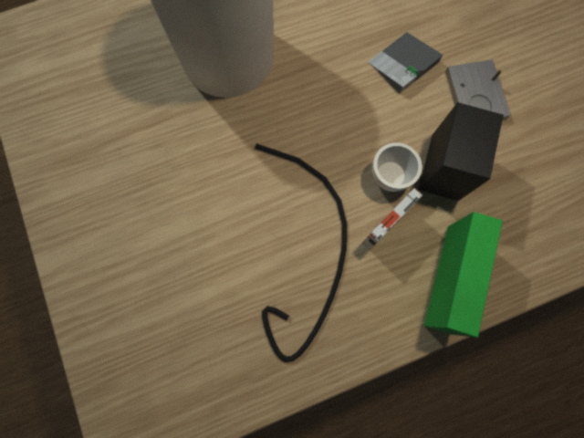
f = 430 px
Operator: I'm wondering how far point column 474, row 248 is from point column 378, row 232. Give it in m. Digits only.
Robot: 0.100
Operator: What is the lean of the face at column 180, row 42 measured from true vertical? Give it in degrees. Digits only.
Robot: 1
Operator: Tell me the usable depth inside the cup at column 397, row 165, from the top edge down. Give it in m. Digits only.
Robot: 0.035
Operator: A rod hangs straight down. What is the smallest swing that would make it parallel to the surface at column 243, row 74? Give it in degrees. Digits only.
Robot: 2
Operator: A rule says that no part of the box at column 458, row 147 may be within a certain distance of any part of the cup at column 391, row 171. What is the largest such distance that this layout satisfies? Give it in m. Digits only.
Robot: 0.010
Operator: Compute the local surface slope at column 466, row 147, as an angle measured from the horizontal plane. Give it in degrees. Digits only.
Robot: 0
